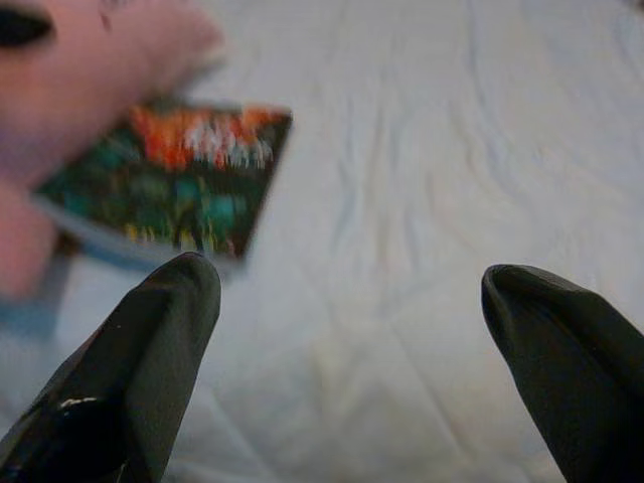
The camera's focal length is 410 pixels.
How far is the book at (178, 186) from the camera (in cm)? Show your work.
Actual size ≈ 14.5 cm
Edge pixels: (54, 174), (267, 195)
Size in the image = √((267 - 54)² + (195 - 174)²) = 214 px
Depth = focal length × actual size / size in the image = 410 × 14.5 / 214 = 27.8 cm
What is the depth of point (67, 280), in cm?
26.9
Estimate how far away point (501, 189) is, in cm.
31.9
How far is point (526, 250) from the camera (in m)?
0.277
